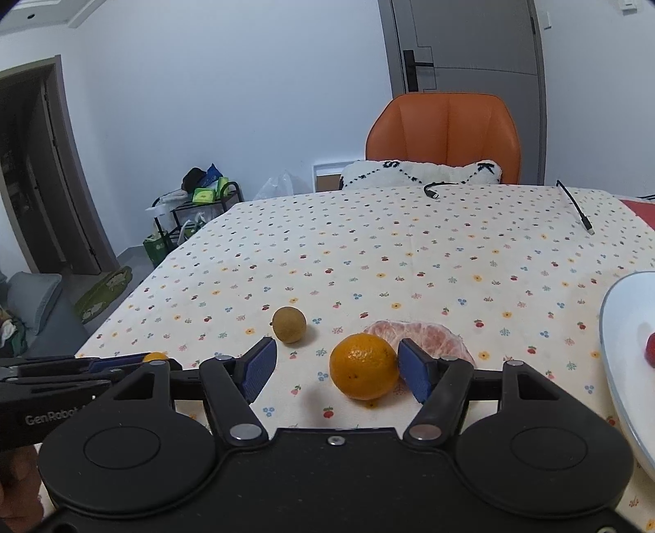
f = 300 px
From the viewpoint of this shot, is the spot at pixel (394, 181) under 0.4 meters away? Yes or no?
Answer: no
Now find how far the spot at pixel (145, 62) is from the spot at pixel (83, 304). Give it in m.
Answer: 1.92 meters
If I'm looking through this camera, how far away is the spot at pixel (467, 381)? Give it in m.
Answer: 0.08 meters
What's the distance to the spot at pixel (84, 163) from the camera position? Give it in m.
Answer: 1.92 meters
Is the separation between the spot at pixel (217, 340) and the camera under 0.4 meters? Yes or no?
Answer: yes
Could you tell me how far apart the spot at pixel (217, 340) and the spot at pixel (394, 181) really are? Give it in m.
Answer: 0.70 meters
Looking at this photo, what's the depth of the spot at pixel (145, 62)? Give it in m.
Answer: 1.43 meters
